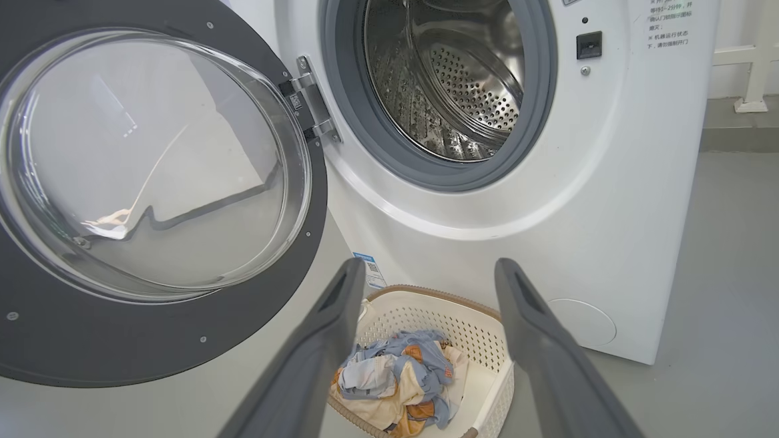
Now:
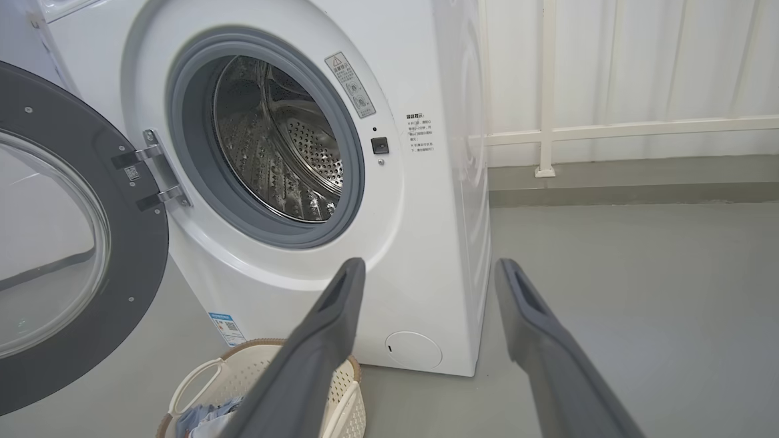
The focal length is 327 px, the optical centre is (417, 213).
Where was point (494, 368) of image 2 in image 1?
[685, 356]
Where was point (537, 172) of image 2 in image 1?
[740, 106]
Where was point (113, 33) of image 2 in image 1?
out of view
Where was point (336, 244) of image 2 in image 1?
[499, 187]
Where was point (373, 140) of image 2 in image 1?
[580, 38]
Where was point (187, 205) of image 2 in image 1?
[338, 141]
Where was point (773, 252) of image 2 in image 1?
out of view
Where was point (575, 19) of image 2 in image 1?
out of view
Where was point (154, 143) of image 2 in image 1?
[307, 71]
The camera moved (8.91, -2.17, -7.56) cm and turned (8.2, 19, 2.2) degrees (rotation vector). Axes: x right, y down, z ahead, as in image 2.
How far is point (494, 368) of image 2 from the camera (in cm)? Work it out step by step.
Same point in image 1: (685, 356)
Lens distortion: too large to triangulate
Depth by eye: about 59.6 cm
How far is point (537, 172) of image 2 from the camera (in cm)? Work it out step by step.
Same point in image 1: (740, 106)
Lens distortion: too large to triangulate
Depth by eye: about 110.5 cm
